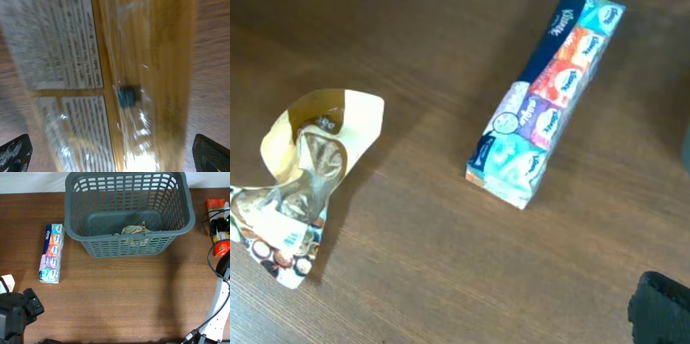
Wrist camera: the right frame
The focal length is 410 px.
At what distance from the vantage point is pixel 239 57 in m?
0.509

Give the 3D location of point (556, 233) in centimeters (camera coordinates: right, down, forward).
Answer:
(10.2, 6.5, 44.3)

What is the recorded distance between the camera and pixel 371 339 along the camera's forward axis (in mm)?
403

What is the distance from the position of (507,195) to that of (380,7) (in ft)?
1.032

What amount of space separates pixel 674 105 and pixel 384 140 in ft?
1.140

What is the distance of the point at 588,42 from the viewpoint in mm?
457

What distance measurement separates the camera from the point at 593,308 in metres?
0.419

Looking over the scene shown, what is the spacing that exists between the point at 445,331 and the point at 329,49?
14.66 inches

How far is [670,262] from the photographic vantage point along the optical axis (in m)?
0.436

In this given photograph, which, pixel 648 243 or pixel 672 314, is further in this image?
pixel 648 243

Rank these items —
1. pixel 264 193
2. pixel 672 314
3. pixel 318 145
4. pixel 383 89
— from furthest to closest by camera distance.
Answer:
pixel 383 89
pixel 318 145
pixel 264 193
pixel 672 314

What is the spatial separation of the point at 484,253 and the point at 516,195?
0.071 m

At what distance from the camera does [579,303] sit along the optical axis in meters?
0.420

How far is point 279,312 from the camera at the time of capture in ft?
1.338

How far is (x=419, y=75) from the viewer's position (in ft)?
1.658

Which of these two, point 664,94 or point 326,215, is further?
point 664,94

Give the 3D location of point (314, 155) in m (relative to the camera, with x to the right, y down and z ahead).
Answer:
(-0.156, -0.018, 0.425)

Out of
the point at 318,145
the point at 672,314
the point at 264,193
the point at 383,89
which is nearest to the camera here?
the point at 672,314

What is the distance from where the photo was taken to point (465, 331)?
0.408 meters

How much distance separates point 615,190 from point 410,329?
265 millimetres

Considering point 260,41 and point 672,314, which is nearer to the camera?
point 672,314

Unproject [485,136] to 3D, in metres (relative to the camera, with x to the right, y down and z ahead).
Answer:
(0.025, -0.037, 0.418)

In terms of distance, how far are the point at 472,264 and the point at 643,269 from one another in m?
0.175
